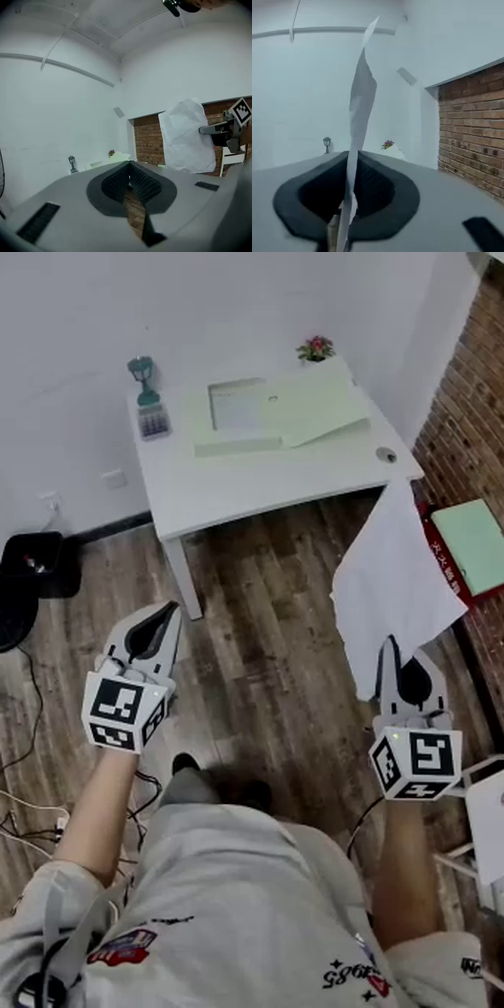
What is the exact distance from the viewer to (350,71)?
113.4 centimetres

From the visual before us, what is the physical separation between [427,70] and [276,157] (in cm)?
180.1

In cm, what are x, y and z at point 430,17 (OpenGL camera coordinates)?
(55.3, 95.2, -81.4)

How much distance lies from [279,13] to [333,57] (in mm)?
1061

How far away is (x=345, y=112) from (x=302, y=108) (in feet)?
1.478

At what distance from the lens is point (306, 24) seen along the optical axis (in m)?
0.879

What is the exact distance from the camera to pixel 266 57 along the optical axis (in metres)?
0.865

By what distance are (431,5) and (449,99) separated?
89.0cm

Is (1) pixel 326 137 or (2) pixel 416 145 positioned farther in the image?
(2) pixel 416 145

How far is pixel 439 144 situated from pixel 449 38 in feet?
3.176

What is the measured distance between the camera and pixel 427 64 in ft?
3.427

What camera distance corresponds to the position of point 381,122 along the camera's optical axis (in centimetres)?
125.8

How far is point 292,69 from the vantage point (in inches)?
38.35

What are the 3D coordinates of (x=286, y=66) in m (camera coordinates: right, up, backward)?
(-0.990, 0.613, -0.951)

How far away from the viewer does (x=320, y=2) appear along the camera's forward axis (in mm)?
861

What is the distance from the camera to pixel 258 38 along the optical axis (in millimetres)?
779

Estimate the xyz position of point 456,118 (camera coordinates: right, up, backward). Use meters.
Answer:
(0.677, 0.039, -0.992)

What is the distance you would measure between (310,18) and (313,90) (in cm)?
91.6

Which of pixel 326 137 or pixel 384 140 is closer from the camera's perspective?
pixel 326 137

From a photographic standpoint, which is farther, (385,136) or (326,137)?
(385,136)

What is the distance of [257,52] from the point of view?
811 mm
